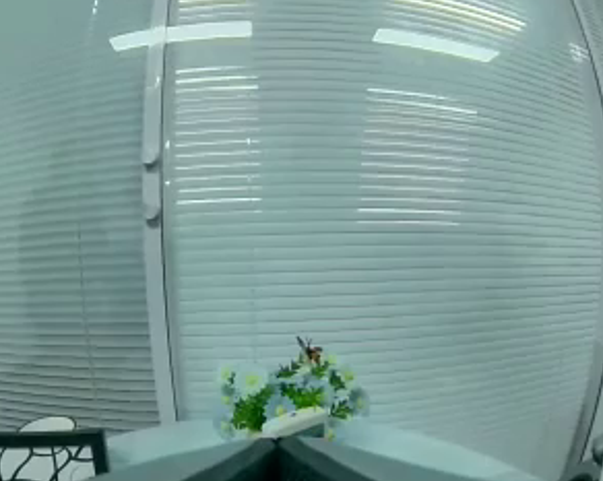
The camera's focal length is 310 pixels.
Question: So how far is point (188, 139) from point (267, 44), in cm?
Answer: Roughly 24.3 centimeters.

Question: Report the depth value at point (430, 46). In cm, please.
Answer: Point (430, 46) sits about 61.6 centimeters away.

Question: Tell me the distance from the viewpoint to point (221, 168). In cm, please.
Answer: That's 55.4 centimeters.

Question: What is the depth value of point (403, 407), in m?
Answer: I'd estimate 0.577 meters.

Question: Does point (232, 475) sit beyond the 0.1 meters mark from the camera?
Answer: No.

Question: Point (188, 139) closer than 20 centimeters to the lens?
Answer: No.

